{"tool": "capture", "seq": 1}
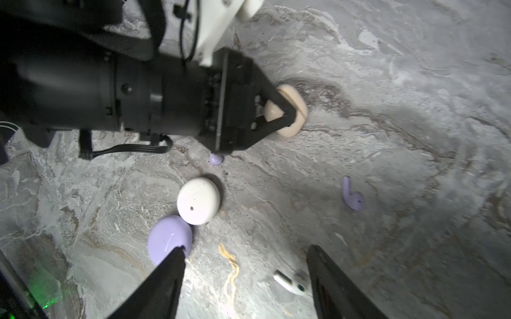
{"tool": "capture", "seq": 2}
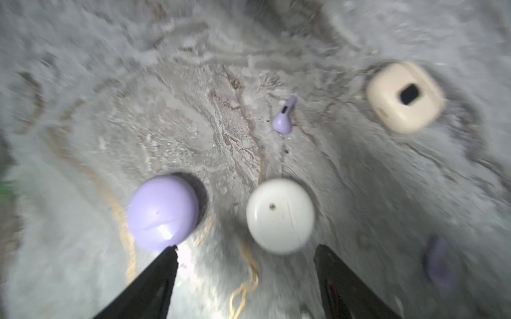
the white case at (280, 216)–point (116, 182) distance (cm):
13.2
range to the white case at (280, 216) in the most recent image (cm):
13.1
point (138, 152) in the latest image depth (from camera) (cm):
14.8
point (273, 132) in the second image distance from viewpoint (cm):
15.3
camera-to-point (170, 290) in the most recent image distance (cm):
8.7
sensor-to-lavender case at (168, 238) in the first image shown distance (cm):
19.1
